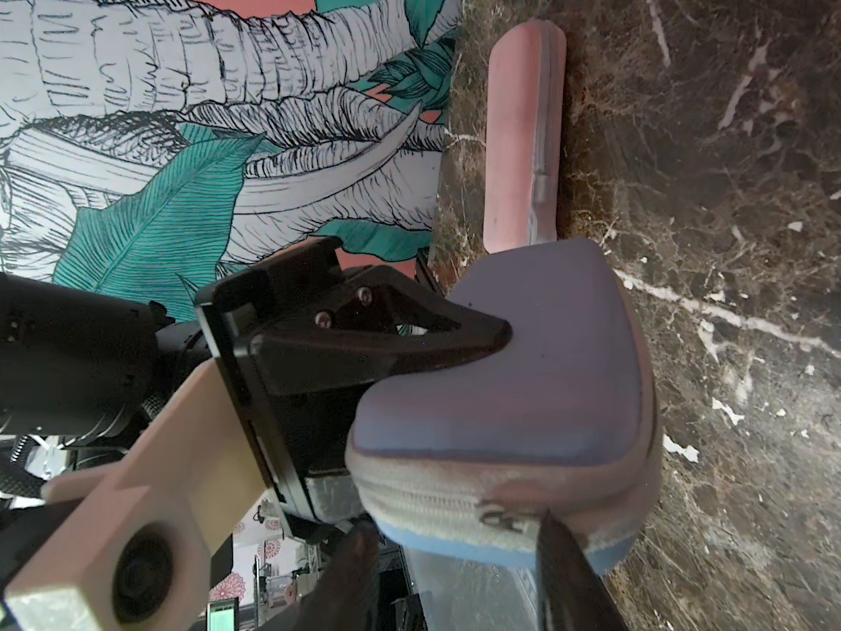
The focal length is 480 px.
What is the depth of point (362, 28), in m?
0.590
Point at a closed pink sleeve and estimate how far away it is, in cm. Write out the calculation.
Location: (514, 130)
Edges: (486, 134), (561, 138)
Size in pixels = sqrt((561 - 486)**2 + (138 - 134)**2) = 75 px
True size ~ 6.3 cm
Distance = focal length * true size / size in pixels = 480 * 6.3 / 75 = 40.3 cm
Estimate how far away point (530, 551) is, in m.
0.105
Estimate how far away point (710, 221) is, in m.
0.257
